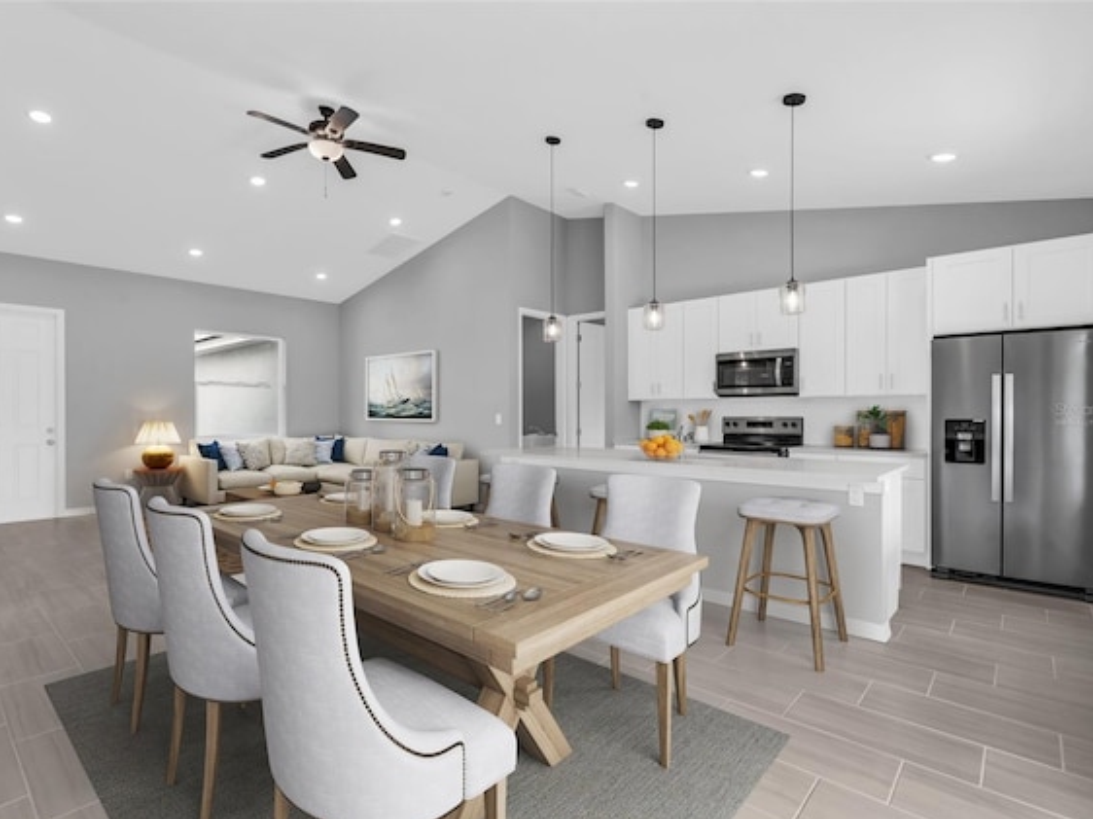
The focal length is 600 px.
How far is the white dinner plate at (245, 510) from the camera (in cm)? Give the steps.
Endpoints: (216, 512), (281, 512)
Real span ≈ 27.2 cm
Span in the image = 281 - 216 = 65 px
Distance from the camera = focal length * real span / span in the image = 600 * 27.2 / 65 = 251.1 cm
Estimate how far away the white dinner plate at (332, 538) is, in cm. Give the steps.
Endpoints: (300, 540), (374, 538)
Real span ≈ 25.7 cm
Span in the image = sqrt((374 - 300)^2 + (540 - 538)^2) = 74 px
Distance from the camera = focal length * real span / span in the image = 600 * 25.7 / 74 = 208.4 cm
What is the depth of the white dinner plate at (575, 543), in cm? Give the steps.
Endpoints: (532, 539), (608, 544)
Real span ≈ 25.8 cm
Span in the image = sqrt((608 - 532)^2 + (544 - 539)^2) = 76 px
Distance from the camera = focal length * real span / span in the image = 600 * 25.8 / 76 = 203.7 cm
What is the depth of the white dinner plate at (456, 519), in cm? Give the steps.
Endpoints: (433, 519), (478, 519)
Real span ≈ 18.1 cm
Span in the image = 478 - 433 = 45 px
Distance from the camera = focal length * real span / span in the image = 600 * 18.1 / 45 = 241.3 cm
